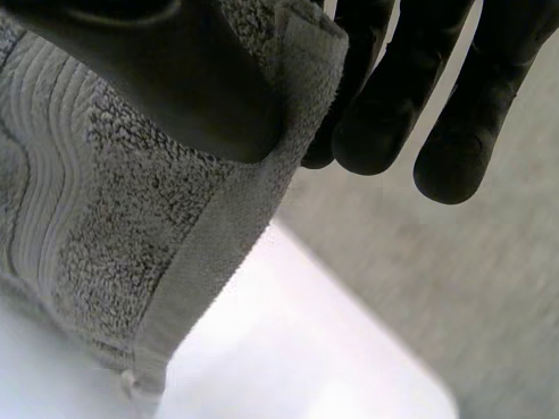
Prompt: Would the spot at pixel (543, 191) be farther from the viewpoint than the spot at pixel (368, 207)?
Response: no

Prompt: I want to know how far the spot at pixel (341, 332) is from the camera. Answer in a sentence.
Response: Seen from the camera, the spot at pixel (341, 332) lies at a depth of 26.9 in.

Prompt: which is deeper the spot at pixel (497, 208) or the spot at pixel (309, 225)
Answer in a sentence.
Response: Comparing the spot at pixel (309, 225) and the spot at pixel (497, 208), the more distant object is the spot at pixel (309, 225).

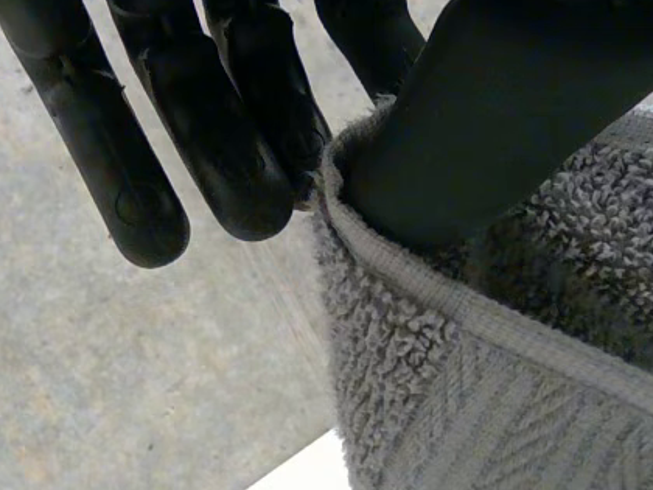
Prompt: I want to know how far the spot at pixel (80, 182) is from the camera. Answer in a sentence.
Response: Seen from the camera, the spot at pixel (80, 182) lies at a depth of 25.2 in.

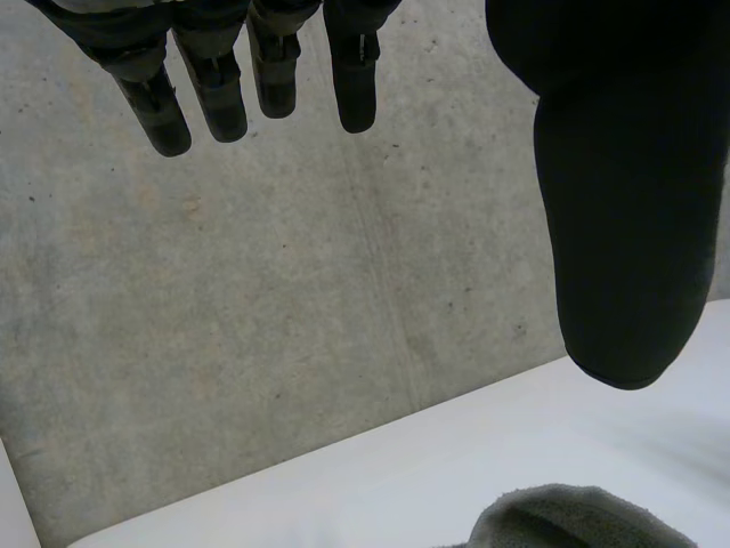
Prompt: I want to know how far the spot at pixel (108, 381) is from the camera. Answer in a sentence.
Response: Seen from the camera, the spot at pixel (108, 381) lies at a depth of 24.8 in.

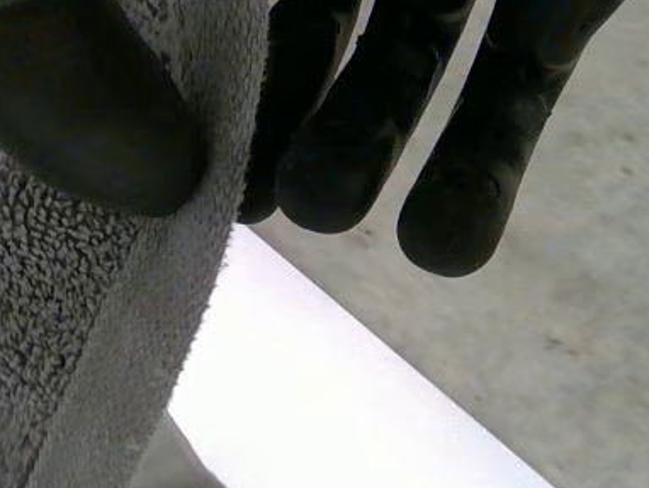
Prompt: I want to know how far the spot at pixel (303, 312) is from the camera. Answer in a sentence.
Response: Seen from the camera, the spot at pixel (303, 312) lies at a depth of 24.9 in.

